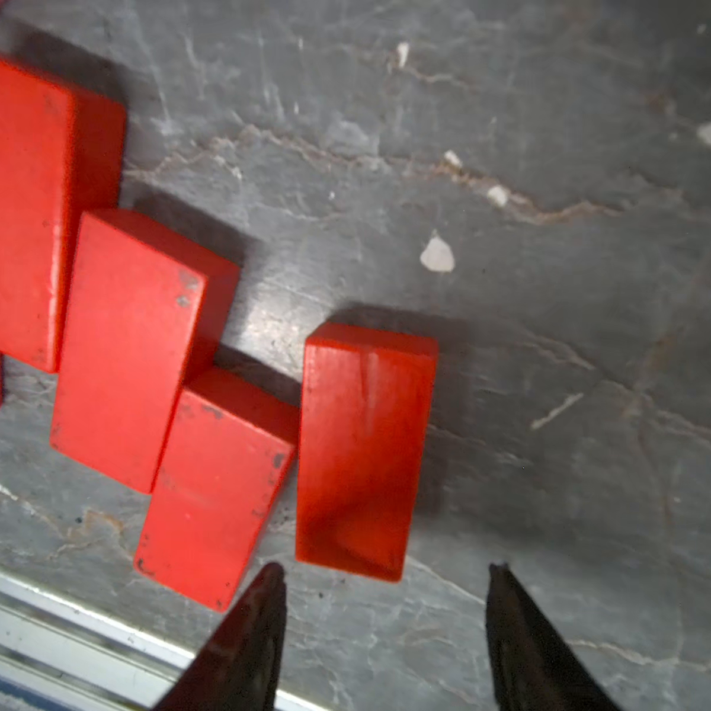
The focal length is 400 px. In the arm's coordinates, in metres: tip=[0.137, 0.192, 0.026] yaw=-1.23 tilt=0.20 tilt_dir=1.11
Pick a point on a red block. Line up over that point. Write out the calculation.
Red block: at (366, 449)
Spot straight below the gripper: (395, 570)
Offset right in the picture ≈ -0.008 m
Offset up in the picture ≈ 0.031 m
Picture right, in the arm's axes = (cos(yaw), sin(yaw)) = (cos(-1.23), sin(-1.23)) = (0.334, -0.942)
Picture up, in the arm's axes = (-sin(yaw), cos(yaw)) = (0.942, 0.334)
Move = offset right × picture right + offset up × picture up = -0.008 × (0.334, -0.942) + 0.031 × (0.942, 0.334) = (0.027, 0.018) m
New position = tip + move = (0.137, 0.192) + (0.027, 0.018) = (0.164, 0.210) m
Length of the move = √(0.027² + 0.018²) = 0.032 m
Lined up before the move (within 0.02 m)? 0.032 ≥ 0.02, so no
